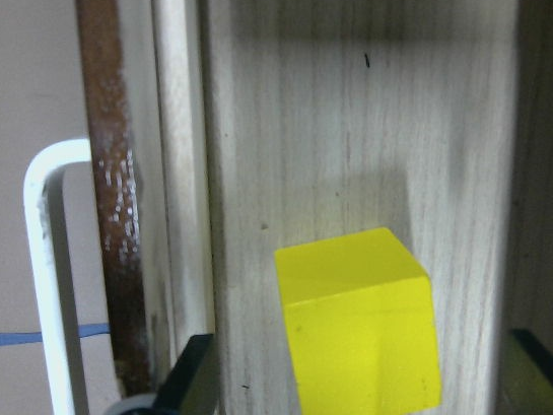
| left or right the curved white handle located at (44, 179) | Left. |
